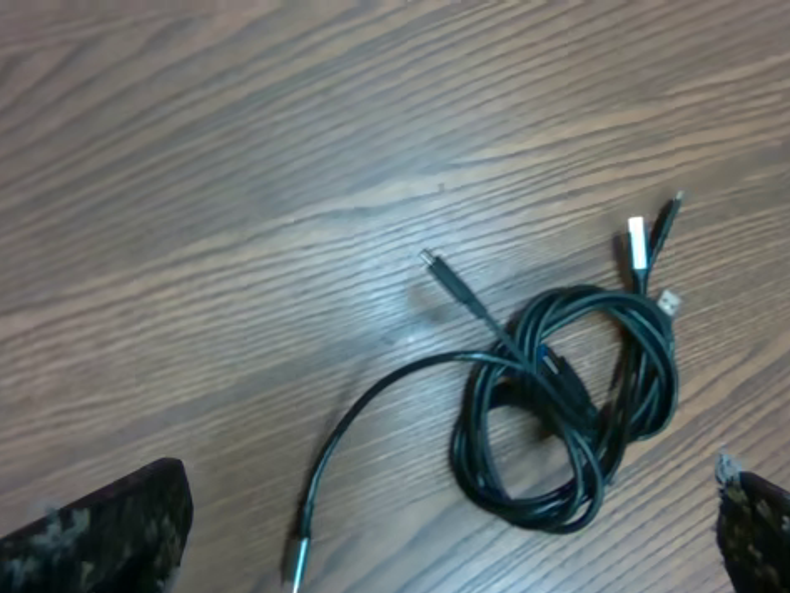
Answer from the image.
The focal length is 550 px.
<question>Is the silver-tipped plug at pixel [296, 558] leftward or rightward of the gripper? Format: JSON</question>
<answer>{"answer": "left"}</answer>
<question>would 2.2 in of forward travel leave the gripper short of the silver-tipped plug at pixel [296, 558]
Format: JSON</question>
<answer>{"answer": true}</answer>
